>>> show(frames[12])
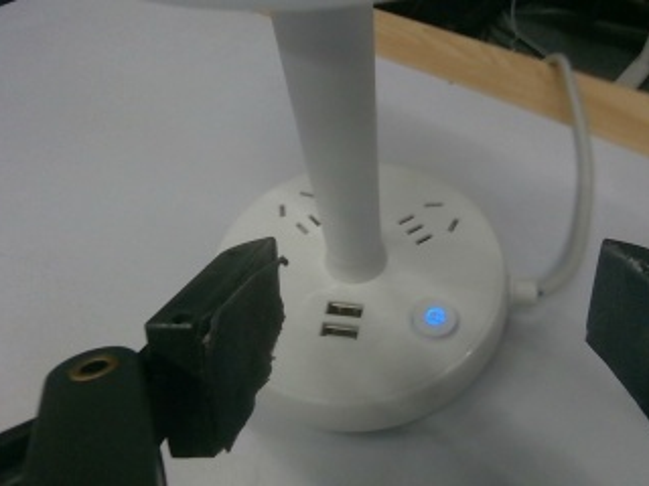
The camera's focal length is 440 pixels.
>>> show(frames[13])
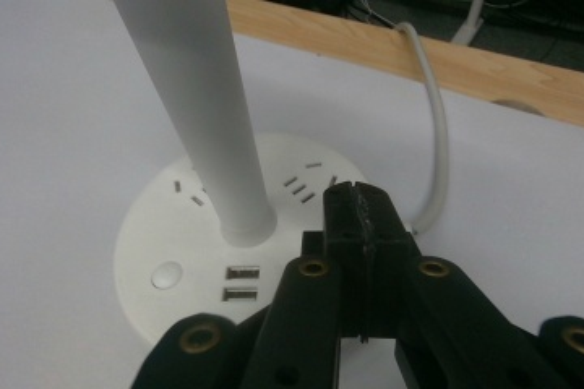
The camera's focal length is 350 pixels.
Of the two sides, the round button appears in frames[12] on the right.
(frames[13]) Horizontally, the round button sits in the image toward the left.
